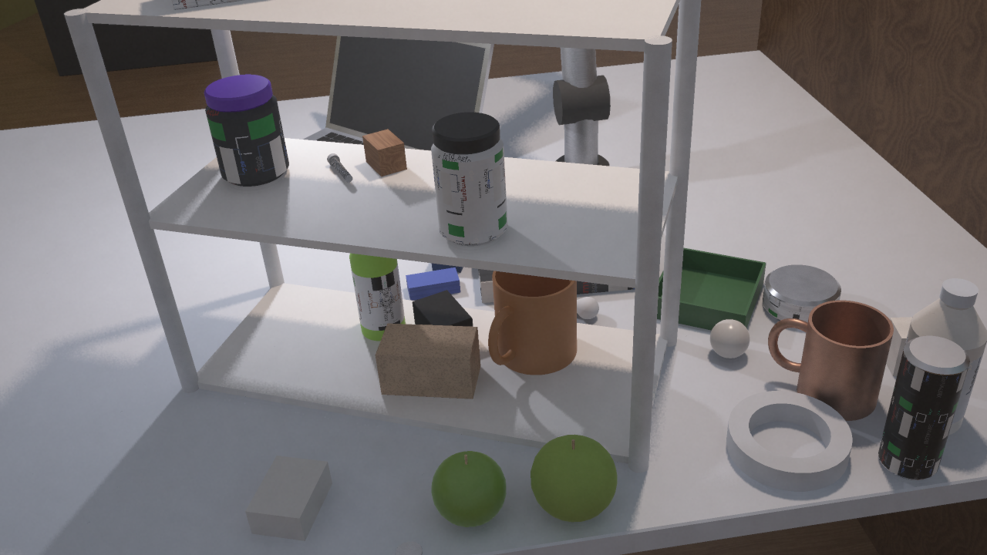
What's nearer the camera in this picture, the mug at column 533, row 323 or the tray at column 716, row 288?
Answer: The mug is closer.
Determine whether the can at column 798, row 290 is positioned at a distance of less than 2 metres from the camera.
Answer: Yes.
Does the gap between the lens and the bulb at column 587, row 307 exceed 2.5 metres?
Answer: No.
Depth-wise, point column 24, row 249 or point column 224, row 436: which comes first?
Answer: Point column 224, row 436 is nearer the lens.
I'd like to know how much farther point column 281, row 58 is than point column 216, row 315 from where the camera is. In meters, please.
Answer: Roughly 2.648 metres farther from the camera.
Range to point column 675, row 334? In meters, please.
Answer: Somewhere near 1.029 metres.
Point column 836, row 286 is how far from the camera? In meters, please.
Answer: Roughly 1.056 metres from the viewpoint.
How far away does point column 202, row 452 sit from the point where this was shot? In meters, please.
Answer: Roughly 0.935 metres.
